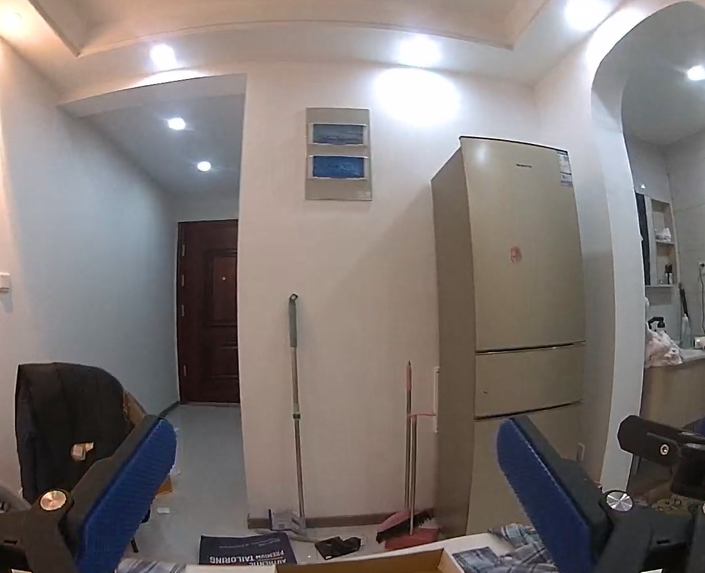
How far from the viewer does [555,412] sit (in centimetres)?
134.9

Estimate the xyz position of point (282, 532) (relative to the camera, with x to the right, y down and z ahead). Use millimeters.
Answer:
(-332, 1197, 1596)

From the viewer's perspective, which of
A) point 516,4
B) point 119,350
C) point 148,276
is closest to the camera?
point 516,4

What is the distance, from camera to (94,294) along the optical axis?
237.5 centimetres

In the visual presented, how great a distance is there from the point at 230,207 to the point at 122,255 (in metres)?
1.710

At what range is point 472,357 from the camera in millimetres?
1379

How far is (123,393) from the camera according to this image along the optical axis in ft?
4.260

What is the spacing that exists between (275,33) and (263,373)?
1672 millimetres

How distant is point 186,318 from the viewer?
4.217m

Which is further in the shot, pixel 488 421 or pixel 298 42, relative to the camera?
pixel 298 42

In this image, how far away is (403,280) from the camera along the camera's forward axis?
1822 millimetres

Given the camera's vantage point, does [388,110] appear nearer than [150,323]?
Yes

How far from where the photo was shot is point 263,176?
1.799m

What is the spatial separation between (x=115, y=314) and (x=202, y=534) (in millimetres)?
1946

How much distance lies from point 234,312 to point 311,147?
2844mm

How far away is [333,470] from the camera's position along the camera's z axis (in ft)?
5.587

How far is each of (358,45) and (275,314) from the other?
1446 millimetres

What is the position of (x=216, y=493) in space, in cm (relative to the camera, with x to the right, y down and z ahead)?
(-81.7, 125.0, 201.5)

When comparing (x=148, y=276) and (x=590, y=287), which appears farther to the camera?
(x=148, y=276)

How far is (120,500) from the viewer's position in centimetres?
7.0

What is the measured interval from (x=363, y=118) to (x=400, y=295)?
3.025 ft

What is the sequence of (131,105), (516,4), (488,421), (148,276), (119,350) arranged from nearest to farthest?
(488,421) < (516,4) < (131,105) < (119,350) < (148,276)

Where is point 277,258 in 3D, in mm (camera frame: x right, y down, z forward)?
(-346, -130, 1775)
